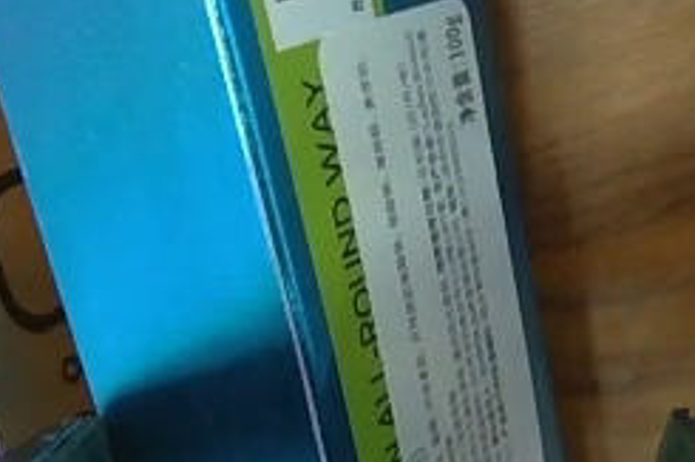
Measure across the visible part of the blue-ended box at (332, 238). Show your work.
Real size ≈ 6.0 cm
Edges: (72, 315), (513, 186)
Size in the image = √((513 - 72)² + (315 - 186)²) = 459 px
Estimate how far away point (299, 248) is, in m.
0.118
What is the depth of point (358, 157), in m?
0.126
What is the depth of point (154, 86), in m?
0.117
